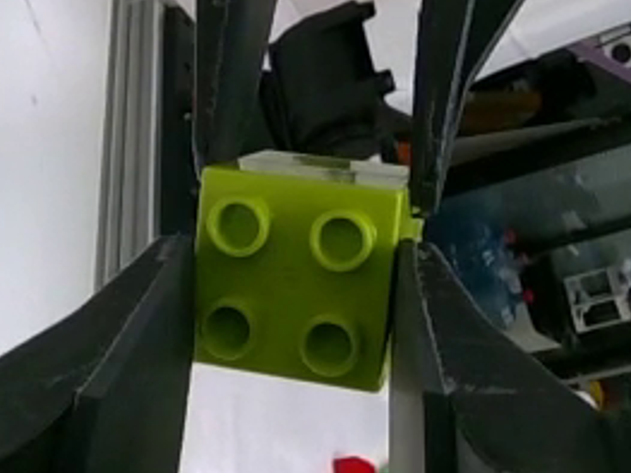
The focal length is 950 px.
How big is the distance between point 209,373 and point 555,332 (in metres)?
4.832

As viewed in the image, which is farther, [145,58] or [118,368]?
[145,58]

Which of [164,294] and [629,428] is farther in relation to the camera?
[164,294]

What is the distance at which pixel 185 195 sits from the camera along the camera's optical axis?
57.6 cm

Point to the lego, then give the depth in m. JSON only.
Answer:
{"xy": [301, 277], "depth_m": 0.143}

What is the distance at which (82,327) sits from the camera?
0.344ft

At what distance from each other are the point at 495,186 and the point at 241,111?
4.555 metres

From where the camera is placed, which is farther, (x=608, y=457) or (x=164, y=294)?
(x=164, y=294)

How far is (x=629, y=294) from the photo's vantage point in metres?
5.086

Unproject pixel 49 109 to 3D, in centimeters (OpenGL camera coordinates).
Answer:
(-13.7, 6.6, -48.2)

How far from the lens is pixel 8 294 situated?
41.4cm

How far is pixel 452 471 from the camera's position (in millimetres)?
42

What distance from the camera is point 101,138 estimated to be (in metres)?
0.525

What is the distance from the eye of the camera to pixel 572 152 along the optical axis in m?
4.472

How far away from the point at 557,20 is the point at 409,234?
38.9 cm

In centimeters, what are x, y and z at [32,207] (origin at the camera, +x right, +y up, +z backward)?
(-13.4, 1.4, -44.5)

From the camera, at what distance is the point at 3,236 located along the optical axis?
421 millimetres

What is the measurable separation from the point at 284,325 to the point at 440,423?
6.7cm
